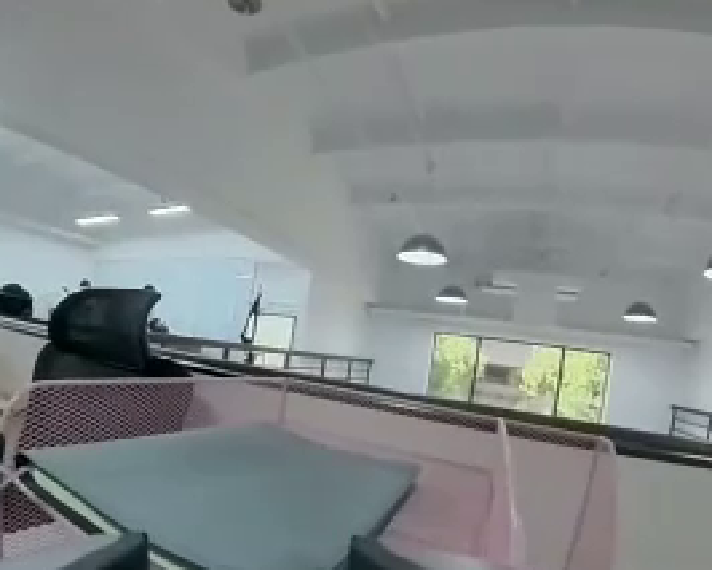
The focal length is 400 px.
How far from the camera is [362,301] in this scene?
652.7 centimetres

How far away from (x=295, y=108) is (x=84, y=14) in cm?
221.6

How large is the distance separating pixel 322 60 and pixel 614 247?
4.111 metres

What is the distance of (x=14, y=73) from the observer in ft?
5.731

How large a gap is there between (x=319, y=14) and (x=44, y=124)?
218.2cm

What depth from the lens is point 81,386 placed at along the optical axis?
189 mm

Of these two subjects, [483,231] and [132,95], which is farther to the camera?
[483,231]

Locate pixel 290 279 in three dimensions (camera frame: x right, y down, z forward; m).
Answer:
(-0.860, -0.081, 5.372)

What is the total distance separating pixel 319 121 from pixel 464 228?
2.366m

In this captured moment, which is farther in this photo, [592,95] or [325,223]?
[325,223]

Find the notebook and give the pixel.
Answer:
[226,485]

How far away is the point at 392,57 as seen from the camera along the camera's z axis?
333.5cm

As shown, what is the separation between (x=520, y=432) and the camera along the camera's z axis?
0.620m

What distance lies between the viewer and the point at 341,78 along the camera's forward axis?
3.612 m

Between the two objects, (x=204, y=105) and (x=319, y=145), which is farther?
(x=319, y=145)

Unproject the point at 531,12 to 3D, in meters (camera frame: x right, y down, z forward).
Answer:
(1.331, -1.949, 2.727)

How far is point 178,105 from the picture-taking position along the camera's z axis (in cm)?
293.5

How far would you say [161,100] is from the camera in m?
2.783
